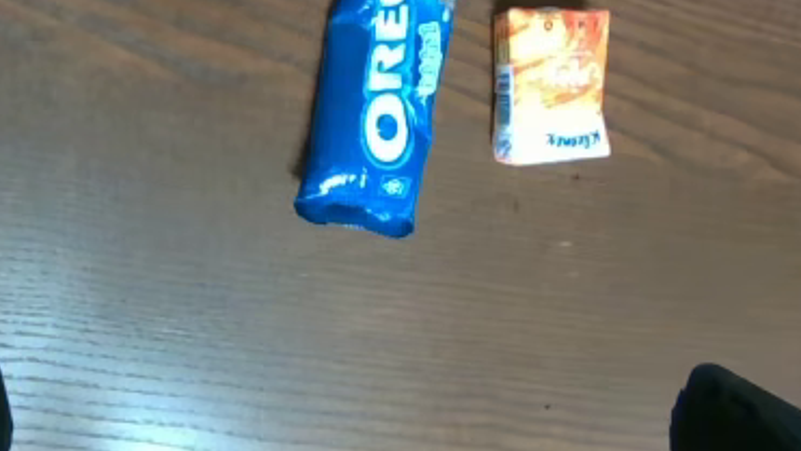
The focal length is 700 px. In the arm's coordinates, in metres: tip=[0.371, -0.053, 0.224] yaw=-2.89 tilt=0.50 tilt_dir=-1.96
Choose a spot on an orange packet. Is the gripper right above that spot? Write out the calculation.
Orange packet: at (553, 85)
Going straight down, the gripper lands at: (176, 199)
Gap right in the picture ≈ 0.172 m
Gap up in the picture ≈ 0.054 m
Picture right, in the arm's axes = (cos(yaw), sin(yaw)) = (cos(-2.89), sin(-2.89)) = (-0.969, -0.249)
Picture up, in the arm's axes = (-sin(yaw), cos(yaw)) = (0.249, -0.969)
Move = gap right × picture right + gap up × picture up = 0.172 × (-0.969, -0.249) + 0.054 × (0.249, -0.969) = (-0.153, -0.095) m
Target = tip + move = (0.371, -0.053) + (-0.153, -0.095) = (0.218, -0.148) m
Length of the move = √((-0.153)² + (-0.095)²) = 0.180 m
Lined up (within 0.02 m)? 0.180 ≥ 0.02, so no
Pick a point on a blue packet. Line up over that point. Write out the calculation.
Blue packet: at (402, 11)
Going straight down, the gripper lands at: (176, 199)
Gap right in the picture ≈ 0.094 m
Gap up in the picture ≈ 0.084 m
Picture right, in the arm's axes = (cos(yaw), sin(yaw)) = (cos(-2.89), sin(-2.89)) = (-0.969, -0.249)
Picture up, in the arm's axes = (-sin(yaw), cos(yaw)) = (0.249, -0.969)
Move = gap right × picture right + gap up × picture up = 0.094 × (-0.969, -0.249) + 0.084 × (0.249, -0.969) = (-0.070, -0.105) m
Target = tip + move = (0.371, -0.053) + (-0.070, -0.105) = (0.301, -0.158) m
Length of the move = √((-0.070)² + (-0.105)²) = 0.126 m
Lined up before the move (within 0.02 m)? 0.126 ≥ 0.02, so no
